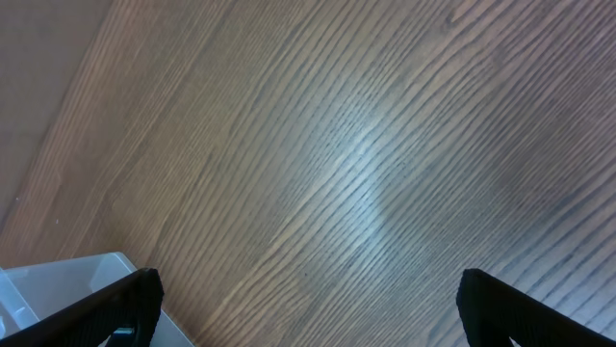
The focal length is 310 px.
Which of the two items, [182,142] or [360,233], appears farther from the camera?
[182,142]

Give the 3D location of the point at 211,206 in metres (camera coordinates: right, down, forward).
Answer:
(-0.108, 0.040, 0.359)

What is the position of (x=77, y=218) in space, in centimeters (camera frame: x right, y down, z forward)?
(-32.5, 6.6, 44.1)

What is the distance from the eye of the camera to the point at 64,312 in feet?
0.218

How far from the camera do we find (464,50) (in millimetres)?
264

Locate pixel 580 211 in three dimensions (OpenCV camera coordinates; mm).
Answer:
(211, 30, 237)

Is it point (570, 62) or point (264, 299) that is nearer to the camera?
point (570, 62)

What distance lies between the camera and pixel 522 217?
0.251m

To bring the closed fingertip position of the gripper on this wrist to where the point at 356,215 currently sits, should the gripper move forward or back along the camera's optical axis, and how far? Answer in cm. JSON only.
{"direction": "forward", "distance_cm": 20.4}

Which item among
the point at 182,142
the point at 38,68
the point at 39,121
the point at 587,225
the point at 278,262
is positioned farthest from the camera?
the point at 39,121

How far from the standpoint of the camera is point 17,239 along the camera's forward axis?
0.492 metres

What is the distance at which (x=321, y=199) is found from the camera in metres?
0.311

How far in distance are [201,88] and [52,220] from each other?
32.4cm

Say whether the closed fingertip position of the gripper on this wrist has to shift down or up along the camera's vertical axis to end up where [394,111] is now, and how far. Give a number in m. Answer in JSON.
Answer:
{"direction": "up", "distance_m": 0.090}

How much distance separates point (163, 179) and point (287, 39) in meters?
0.223

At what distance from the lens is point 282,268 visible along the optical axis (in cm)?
32.8

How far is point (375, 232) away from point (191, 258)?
221mm

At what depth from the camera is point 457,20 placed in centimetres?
26.5

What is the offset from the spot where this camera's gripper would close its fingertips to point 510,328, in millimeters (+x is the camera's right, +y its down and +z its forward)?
(48, 1, -23)

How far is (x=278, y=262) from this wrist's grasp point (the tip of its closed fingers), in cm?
24.3

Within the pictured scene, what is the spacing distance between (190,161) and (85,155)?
0.605ft

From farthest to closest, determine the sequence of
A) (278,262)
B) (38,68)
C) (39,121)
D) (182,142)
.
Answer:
(39,121)
(38,68)
(182,142)
(278,262)

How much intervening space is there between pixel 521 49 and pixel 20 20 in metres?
0.530

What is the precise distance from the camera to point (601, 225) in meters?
0.233

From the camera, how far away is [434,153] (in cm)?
27.3

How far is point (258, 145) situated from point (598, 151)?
0.951 feet

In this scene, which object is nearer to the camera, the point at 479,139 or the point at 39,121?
the point at 479,139
